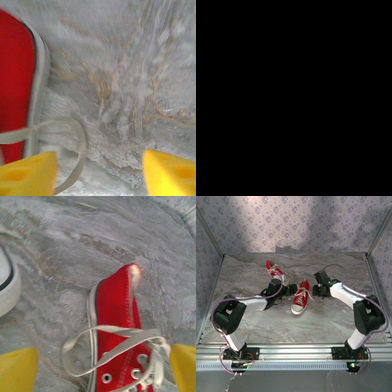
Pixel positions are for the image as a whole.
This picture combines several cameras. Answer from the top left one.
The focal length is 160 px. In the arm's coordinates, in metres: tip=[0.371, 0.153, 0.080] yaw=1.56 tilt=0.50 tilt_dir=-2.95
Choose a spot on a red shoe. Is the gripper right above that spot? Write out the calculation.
Red shoe: pixel (4, 78)
Spot straight below the gripper: (107, 136)
Gap right in the picture ≈ -0.081 m
Gap up in the picture ≈ 0.055 m
Picture right, in the arm's axes = (cos(yaw), sin(yaw)) = (cos(1.56), sin(1.56)) = (0.011, 1.000)
Picture up, in the arm's axes = (-sin(yaw), cos(yaw)) = (-1.000, 0.011)
Move = gap right * picture right + gap up * picture up = -0.081 * (0.011, 1.000) + 0.055 * (-1.000, 0.011) = (-0.056, -0.080) m
Target = tip + move = (0.371, 0.153) + (-0.056, -0.080) = (0.315, 0.073) m
Length of the move = sqrt((-0.056)^2 + (-0.080)^2) = 0.098 m
Lined up (within 0.02 m)? 0.098 >= 0.02, so no
